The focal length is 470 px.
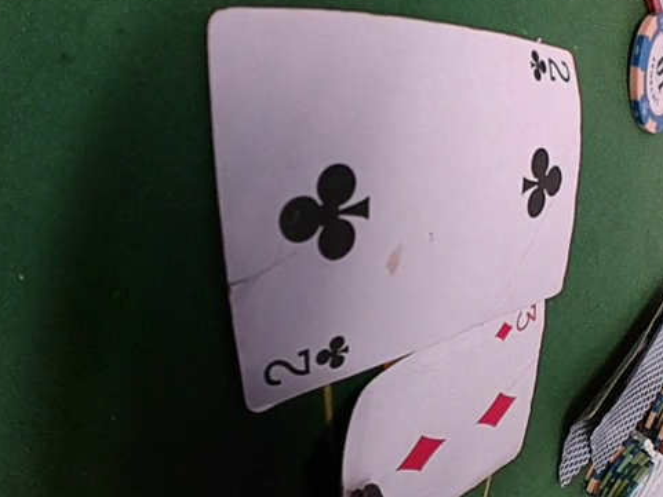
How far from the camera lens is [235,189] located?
62 mm

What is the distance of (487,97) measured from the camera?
0.267 ft

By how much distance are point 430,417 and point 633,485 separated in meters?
0.153

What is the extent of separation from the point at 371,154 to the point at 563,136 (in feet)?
0.177

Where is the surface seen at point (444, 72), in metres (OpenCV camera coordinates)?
(0.019, -0.030, 0.075)

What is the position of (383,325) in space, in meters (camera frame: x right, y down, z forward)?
(0.009, 0.014, 0.083)

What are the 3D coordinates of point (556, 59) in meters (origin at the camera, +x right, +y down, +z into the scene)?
(0.049, -0.042, 0.090)

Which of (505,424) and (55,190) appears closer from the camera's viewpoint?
(55,190)

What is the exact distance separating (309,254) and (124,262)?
0.027 metres

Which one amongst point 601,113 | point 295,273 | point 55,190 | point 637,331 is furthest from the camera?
point 637,331

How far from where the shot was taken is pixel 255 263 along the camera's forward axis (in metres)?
0.066

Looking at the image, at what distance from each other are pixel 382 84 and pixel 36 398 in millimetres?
69

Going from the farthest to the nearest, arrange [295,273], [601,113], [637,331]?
1. [637,331]
2. [601,113]
3. [295,273]

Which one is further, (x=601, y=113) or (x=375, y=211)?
(x=601, y=113)

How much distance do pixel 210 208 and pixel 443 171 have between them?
41 mm

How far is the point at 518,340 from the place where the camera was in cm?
11.0

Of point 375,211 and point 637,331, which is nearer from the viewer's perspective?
point 375,211

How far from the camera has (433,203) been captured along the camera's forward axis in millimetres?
81

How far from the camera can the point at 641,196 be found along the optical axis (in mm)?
135

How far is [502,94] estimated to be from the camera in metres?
0.083

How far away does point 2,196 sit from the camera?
0.046m

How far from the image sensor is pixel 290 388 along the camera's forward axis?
0.250 feet

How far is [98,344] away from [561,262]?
0.105m
